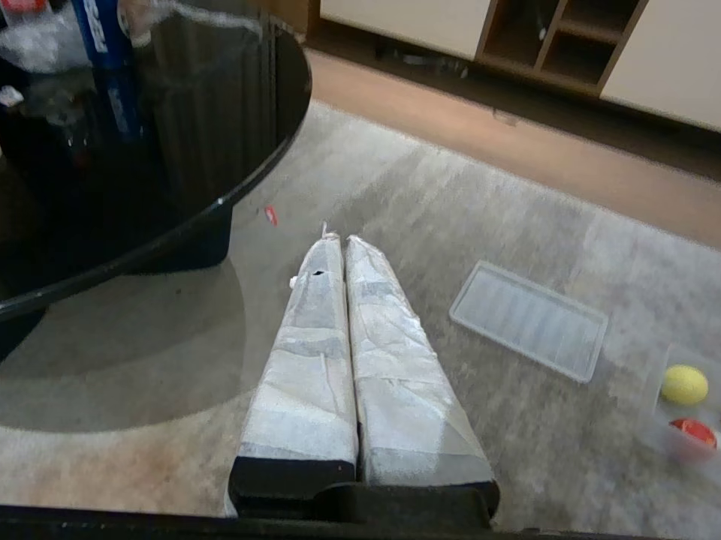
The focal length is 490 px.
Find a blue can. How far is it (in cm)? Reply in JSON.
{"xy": [100, 31], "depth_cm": 65.3}
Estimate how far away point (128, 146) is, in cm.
56.7
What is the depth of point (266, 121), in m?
0.607
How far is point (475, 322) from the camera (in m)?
0.936
